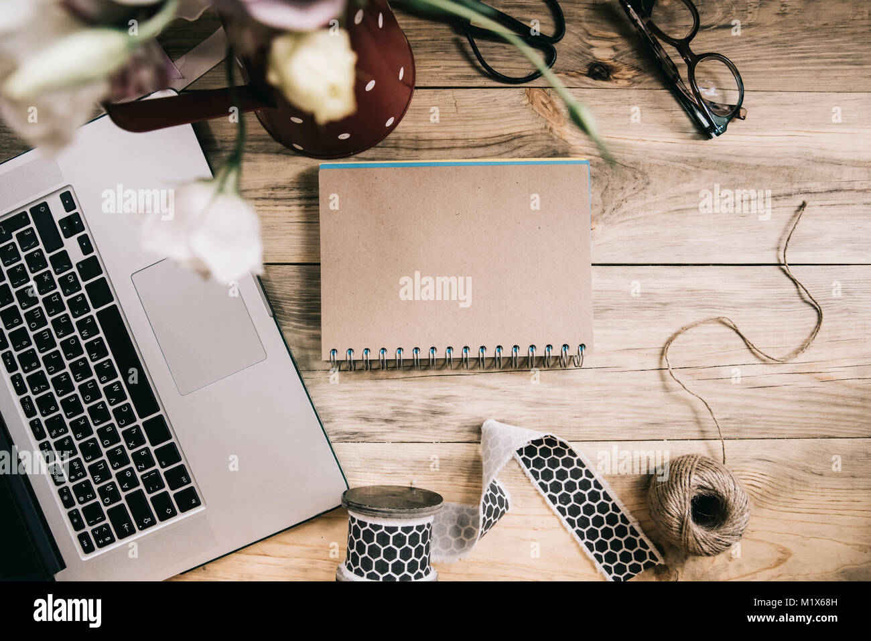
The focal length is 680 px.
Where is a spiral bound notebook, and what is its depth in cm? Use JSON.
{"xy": [455, 263], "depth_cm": 54.3}
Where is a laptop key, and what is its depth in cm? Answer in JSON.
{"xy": [127, 362], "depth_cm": 51.3}
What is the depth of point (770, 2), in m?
0.560
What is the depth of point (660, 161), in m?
0.561
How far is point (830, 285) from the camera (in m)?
0.564
